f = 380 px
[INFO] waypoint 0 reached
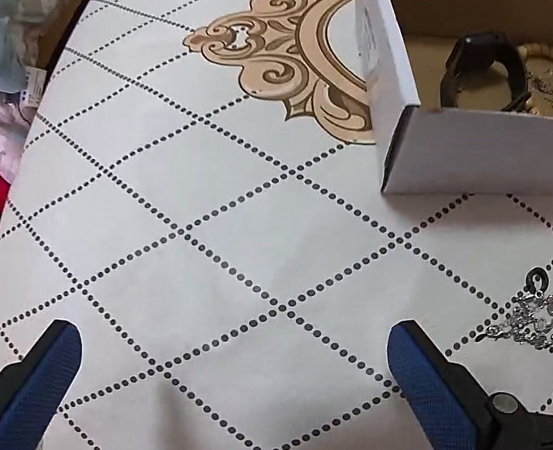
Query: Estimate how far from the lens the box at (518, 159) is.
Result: 13.9cm
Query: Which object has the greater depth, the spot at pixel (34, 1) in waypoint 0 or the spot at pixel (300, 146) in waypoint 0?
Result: the spot at pixel (34, 1) in waypoint 0
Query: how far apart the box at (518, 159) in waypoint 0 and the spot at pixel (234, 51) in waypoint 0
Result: 17.9cm
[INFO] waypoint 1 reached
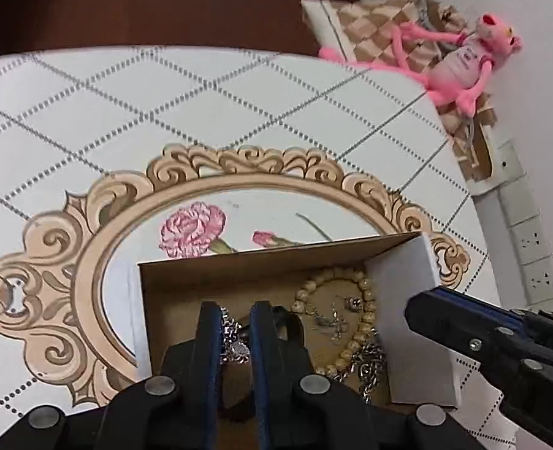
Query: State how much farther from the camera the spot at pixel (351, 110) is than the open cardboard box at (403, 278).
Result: 9.8cm
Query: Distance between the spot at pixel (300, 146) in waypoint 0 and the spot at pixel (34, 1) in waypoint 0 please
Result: 39.8cm
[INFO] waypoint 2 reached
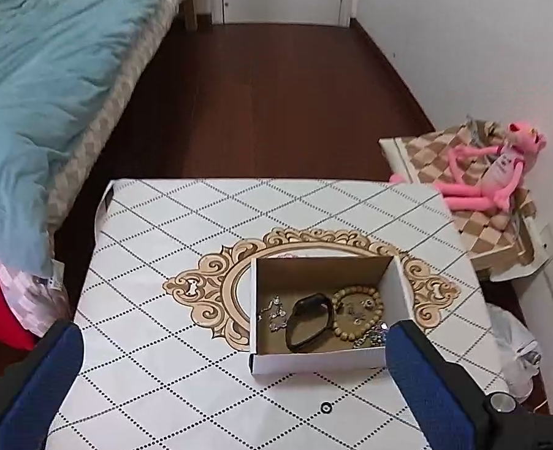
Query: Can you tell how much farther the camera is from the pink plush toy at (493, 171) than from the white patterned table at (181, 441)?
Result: 53.3cm
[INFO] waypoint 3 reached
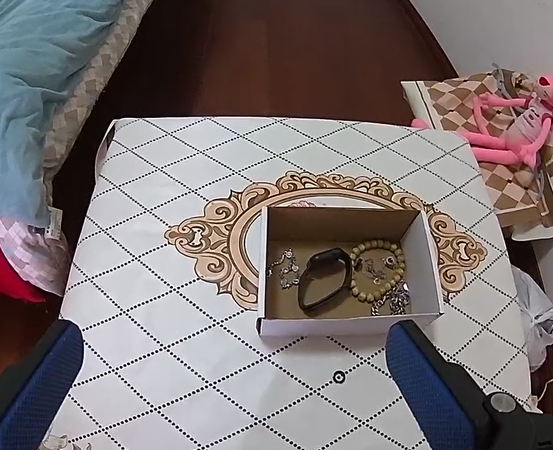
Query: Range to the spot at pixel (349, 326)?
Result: 35.0cm
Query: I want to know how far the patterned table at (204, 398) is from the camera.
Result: 34.9cm
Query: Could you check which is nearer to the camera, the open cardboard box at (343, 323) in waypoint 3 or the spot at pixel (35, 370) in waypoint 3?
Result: the spot at pixel (35, 370) in waypoint 3
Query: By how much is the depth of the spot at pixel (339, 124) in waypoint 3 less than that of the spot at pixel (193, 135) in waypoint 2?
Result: 87.3cm
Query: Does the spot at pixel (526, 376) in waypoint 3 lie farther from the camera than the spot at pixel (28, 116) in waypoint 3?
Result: no
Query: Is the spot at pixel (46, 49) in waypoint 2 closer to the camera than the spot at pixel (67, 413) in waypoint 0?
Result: no
